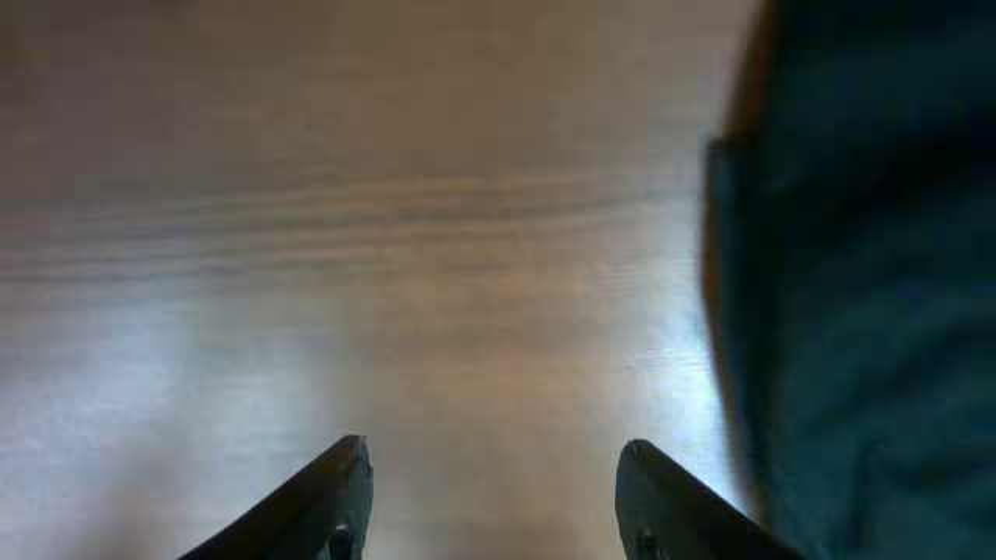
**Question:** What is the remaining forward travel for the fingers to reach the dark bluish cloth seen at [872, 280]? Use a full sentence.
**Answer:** Only counting the approach direction, the dark bluish cloth seen at [872, 280] is forward of the fingertip plane by 89 millimeters.

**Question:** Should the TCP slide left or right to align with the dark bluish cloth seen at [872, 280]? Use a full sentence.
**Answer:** For alignment with the dark bluish cloth seen at [872, 280], the direction of travel is right.

